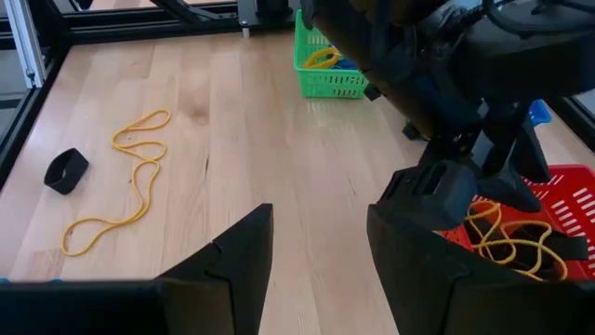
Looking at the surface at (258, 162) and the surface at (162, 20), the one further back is the surface at (162, 20).
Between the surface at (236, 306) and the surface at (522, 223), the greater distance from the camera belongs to the surface at (522, 223).
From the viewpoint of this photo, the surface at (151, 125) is four hundred one millimetres away.
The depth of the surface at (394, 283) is eighty-five millimetres.
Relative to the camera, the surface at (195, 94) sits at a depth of four hundred thirty-seven millimetres.
